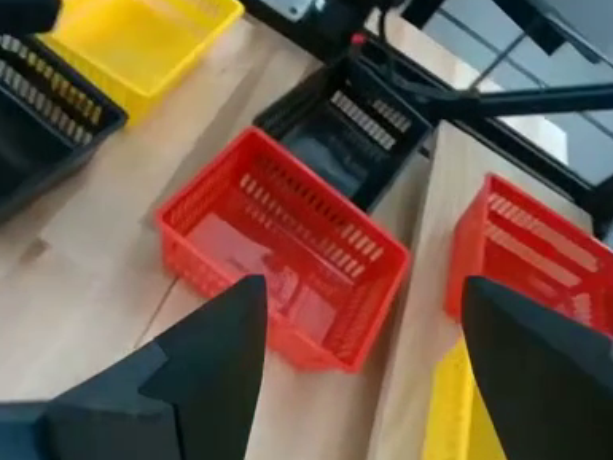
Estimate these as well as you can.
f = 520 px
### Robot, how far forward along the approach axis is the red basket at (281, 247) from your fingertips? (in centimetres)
Something like 26.6 cm.

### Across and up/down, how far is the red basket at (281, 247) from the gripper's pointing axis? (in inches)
It's 1.6 in left and 4.3 in down.

